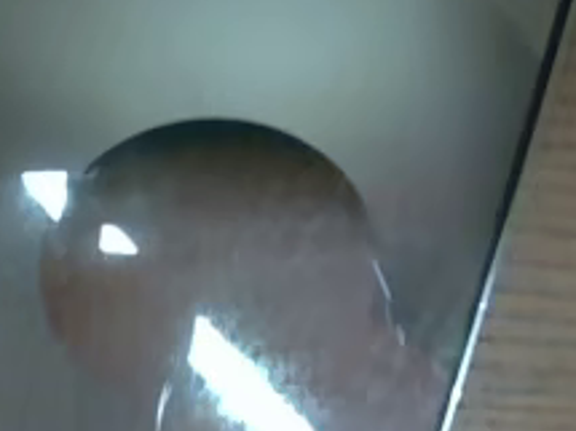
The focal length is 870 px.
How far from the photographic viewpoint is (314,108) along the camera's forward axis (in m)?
0.11

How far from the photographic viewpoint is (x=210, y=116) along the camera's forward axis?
0.347ft

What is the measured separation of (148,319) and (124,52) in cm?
3.6

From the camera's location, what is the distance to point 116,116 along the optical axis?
0.339ft

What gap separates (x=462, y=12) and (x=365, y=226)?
0.095ft

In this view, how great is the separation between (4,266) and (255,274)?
0.03m

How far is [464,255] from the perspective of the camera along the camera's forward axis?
0.12m

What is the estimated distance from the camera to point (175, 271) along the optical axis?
0.371 feet

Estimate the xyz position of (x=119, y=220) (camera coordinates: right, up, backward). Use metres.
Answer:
(-0.022, -0.001, -0.109)

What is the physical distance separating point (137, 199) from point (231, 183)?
1.2cm

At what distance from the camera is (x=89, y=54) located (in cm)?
10.0

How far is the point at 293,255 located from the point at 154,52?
0.03 meters

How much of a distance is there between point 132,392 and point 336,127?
0.05 metres

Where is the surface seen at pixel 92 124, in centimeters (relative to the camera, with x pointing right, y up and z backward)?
(-2.4, 1.1, -10.3)

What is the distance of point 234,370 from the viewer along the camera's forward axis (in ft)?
0.40

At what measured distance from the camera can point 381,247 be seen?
0.386 ft

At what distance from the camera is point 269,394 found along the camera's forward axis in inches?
4.91

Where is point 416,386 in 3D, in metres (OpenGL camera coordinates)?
(0.018, -0.025, -0.129)
